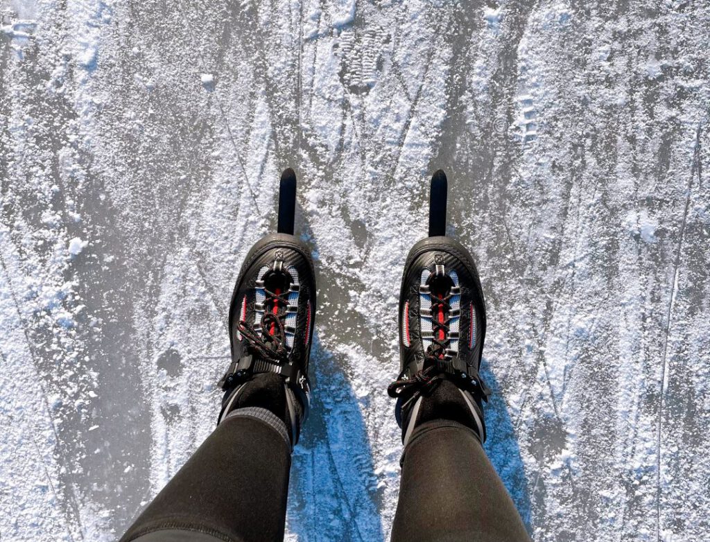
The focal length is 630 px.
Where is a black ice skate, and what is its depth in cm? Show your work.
Position in the image: (272, 322)
Edge pixels: (289, 169), (291, 441)
Span in the image = sqrt((291 - 289)**2 + (441 - 169)**2) = 272 px
Physical span ~ 34.9 cm
Depth = focal length * physical span / span in the image = 630 * 34.9 / 272 = 80.8 cm
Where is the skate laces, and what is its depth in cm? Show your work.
Position in the image: (431, 351)
Edge pixels: (412, 393), (451, 294)
Span in the image = sqrt((451 - 412)**2 + (393 - 294)**2) = 106 px
Physical span ~ 13.2 cm
Depth = focal length * physical span / span in the image = 630 * 13.2 / 106 = 78.5 cm
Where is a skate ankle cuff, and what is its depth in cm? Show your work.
Position in the image: (267, 366)
Edge pixels: (229, 364), (309, 394)
Span in the image = sqrt((309 - 229)**2 + (394 - 364)**2) = 85 px
Physical span ~ 10.5 cm
Depth = focal length * physical span / span in the image = 630 * 10.5 / 85 = 77.8 cm
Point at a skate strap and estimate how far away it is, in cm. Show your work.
Position in the image: (440, 371)
Edge pixels: (390, 385), (480, 376)
Span in the image = sqrt((480 - 390)**2 + (385 - 376)**2) = 90 px
Physical span ~ 10.9 cm
Depth = focal length * physical span / span in the image = 630 * 10.9 / 90 = 76.3 cm
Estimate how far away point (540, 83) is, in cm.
85.9
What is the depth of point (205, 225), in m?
0.859
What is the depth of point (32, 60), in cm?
87.1
